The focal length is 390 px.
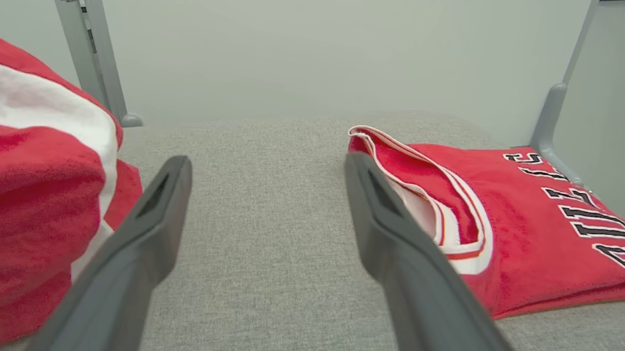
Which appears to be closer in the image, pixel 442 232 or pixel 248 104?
pixel 442 232

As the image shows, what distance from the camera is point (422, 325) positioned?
0.071 m

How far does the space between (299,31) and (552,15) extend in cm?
51.6

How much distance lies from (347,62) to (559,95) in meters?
0.491

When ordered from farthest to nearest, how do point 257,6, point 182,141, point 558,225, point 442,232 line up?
point 257,6, point 182,141, point 558,225, point 442,232

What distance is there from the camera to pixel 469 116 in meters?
0.915

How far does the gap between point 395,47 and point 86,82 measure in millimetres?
606

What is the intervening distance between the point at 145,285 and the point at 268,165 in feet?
1.003

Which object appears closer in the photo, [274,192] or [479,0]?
[274,192]

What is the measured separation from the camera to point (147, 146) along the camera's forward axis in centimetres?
39.6

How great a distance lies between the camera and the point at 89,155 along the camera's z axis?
0.603 ft

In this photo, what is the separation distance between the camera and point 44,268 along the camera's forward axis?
0.607 feet

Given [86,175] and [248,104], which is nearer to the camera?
[86,175]

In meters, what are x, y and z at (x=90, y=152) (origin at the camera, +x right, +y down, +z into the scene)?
(-0.114, -0.011, 0.186)

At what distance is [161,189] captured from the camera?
92mm

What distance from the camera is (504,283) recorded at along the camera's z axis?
0.879 feet

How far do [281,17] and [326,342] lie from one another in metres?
0.599

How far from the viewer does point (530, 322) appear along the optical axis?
26.9 cm

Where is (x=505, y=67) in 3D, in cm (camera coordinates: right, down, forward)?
(40.4, -23.1, 86.1)

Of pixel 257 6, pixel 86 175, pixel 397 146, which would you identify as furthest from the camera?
pixel 257 6

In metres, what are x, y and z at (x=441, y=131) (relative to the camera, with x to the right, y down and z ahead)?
(0.146, -0.052, 0.470)

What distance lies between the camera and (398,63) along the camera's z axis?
79.8cm

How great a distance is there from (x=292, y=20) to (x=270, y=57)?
0.080 metres
